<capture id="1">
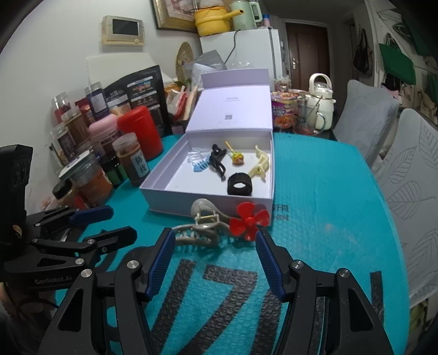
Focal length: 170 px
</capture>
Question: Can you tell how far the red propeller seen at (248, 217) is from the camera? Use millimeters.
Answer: 214 millimetres

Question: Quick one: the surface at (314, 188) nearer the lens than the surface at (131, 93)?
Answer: Yes

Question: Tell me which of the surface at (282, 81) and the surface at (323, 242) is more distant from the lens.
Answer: The surface at (282, 81)

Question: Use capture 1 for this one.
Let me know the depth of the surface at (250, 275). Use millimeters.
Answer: 192 millimetres

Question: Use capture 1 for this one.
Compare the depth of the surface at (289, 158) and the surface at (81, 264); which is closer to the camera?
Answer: The surface at (81, 264)

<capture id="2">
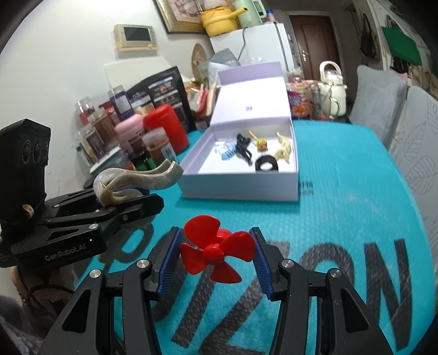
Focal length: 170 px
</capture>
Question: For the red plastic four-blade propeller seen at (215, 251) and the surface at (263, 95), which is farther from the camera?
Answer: The surface at (263, 95)

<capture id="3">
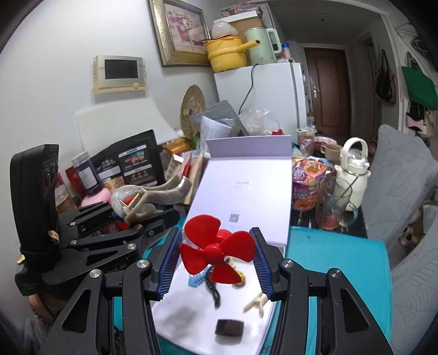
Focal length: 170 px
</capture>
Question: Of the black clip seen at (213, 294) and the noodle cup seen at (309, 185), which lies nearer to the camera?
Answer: The black clip

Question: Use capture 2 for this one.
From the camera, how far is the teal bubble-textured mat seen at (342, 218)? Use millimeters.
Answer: 197 millimetres

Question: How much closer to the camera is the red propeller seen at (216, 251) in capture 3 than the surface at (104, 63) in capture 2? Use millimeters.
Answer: 308 millimetres

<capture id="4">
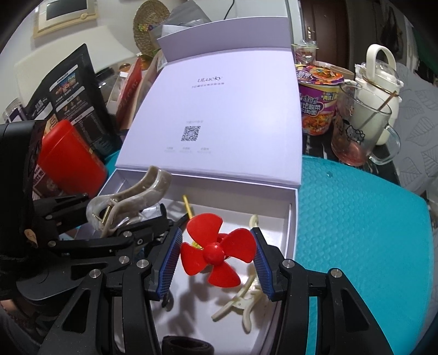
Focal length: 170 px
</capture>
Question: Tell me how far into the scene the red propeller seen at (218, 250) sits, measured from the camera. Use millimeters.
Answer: 97 millimetres

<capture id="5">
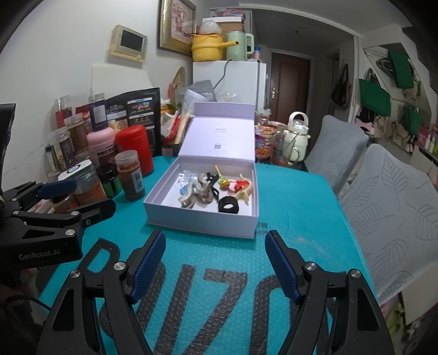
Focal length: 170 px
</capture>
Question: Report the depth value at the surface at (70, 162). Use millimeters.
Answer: 309 millimetres

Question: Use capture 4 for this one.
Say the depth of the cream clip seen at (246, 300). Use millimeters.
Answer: 113 millimetres

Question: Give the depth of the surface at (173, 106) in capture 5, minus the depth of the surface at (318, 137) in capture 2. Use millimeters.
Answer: 401 millimetres

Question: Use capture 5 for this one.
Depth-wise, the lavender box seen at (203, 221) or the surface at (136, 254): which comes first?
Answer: The surface at (136, 254)

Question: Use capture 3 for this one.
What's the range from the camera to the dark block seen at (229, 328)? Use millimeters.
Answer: 180 millimetres

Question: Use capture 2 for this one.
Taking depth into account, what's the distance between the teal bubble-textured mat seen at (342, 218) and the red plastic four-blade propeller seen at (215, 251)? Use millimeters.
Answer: 214 millimetres

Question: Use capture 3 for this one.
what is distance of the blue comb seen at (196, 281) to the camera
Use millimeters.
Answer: 298 millimetres

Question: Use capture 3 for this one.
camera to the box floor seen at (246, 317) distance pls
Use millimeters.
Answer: 219 millimetres

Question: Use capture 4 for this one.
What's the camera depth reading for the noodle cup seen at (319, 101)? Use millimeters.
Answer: 195 millimetres

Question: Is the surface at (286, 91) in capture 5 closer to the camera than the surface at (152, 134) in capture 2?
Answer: No

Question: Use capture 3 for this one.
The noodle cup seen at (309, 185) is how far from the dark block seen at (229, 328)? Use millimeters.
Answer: 345 millimetres

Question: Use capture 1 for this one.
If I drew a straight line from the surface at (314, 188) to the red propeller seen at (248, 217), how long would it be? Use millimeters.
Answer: 166 millimetres

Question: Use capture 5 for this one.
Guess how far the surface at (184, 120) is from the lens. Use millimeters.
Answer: 581 millimetres

